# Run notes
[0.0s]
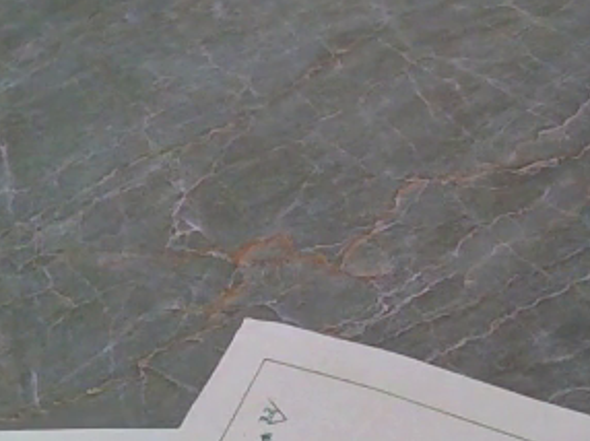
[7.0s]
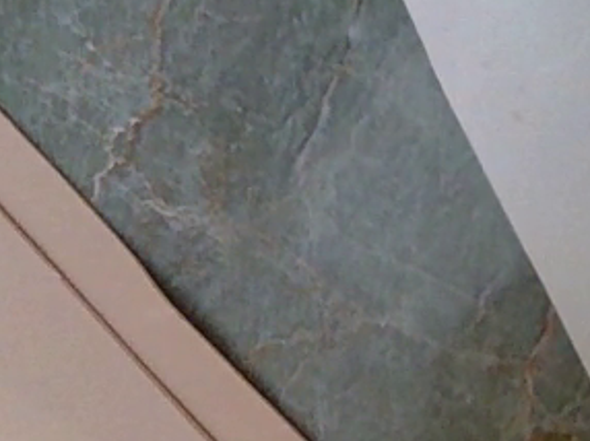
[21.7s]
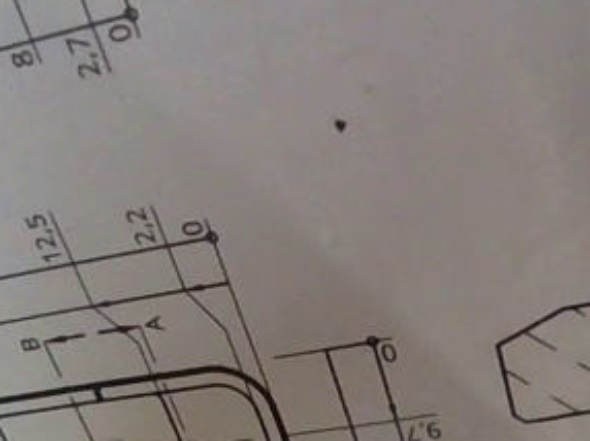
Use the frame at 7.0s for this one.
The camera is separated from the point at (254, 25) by 8.0 cm.
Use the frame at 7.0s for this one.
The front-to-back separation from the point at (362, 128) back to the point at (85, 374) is 3.2 cm.
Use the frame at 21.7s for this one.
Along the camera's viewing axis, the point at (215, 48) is 7.5 cm out.
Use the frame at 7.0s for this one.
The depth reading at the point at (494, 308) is 7.5 cm.
